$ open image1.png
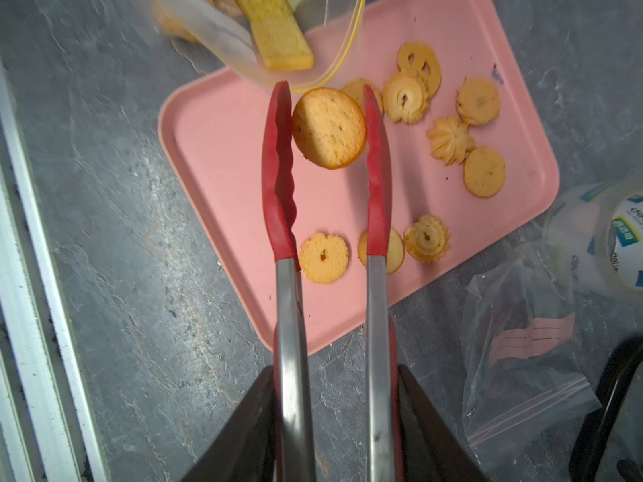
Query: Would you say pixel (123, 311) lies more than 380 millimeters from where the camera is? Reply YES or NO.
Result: NO.
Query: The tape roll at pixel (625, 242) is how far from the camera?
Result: 255 millimeters.
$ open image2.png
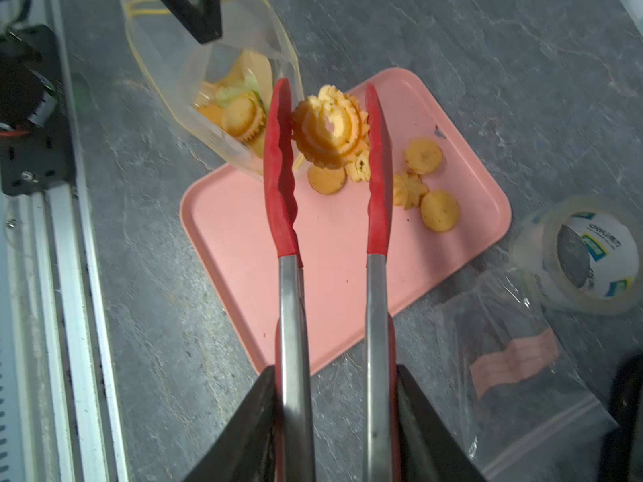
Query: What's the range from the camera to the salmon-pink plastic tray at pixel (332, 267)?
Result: 284 millimeters.
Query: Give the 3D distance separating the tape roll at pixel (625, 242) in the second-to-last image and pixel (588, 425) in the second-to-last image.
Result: 177 millimeters.
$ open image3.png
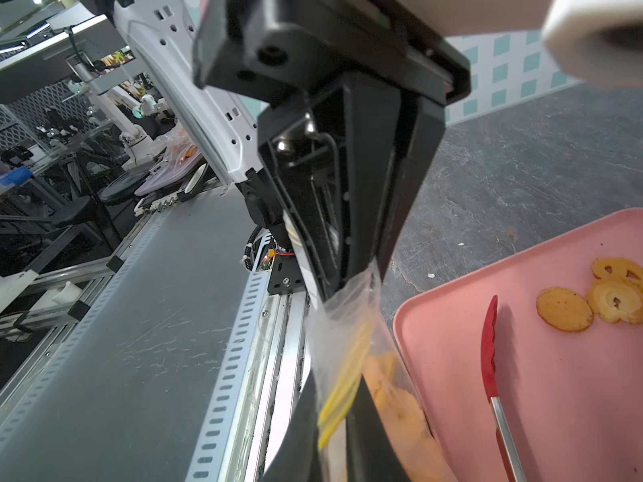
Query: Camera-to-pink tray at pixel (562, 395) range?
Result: 209 millimeters.
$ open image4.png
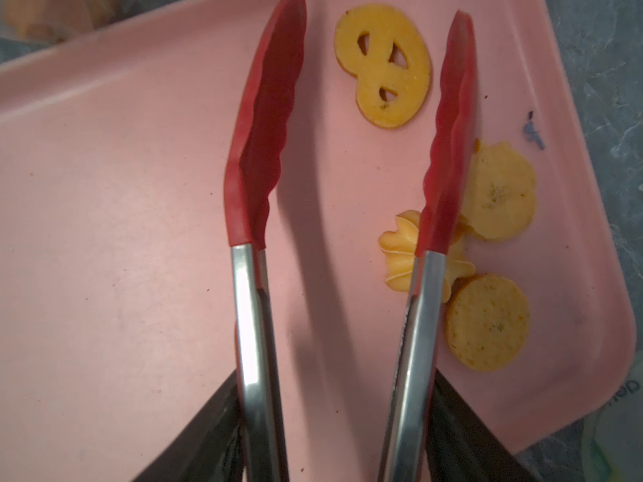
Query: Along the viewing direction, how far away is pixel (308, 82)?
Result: 118 millimeters.
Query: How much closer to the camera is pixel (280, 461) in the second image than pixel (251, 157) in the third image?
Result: 262 millimeters.
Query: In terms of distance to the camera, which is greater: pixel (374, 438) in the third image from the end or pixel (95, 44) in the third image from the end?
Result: Pixel (95, 44) in the third image from the end.
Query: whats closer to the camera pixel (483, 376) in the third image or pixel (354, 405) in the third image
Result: Pixel (354, 405) in the third image.
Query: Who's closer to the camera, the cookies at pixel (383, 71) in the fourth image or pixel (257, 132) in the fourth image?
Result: Pixel (257, 132) in the fourth image.
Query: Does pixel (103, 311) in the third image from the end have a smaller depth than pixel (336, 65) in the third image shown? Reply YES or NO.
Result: NO.
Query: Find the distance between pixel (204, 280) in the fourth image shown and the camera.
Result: 122 millimeters.
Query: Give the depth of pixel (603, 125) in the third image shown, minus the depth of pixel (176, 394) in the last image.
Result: 257 millimeters.
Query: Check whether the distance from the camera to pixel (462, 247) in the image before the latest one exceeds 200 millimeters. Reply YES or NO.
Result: YES.
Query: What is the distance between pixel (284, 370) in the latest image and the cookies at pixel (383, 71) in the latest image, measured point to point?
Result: 132 millimeters.
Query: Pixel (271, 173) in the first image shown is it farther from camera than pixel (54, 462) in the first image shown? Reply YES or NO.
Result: NO.
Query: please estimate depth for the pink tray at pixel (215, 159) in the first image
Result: 222 millimeters.
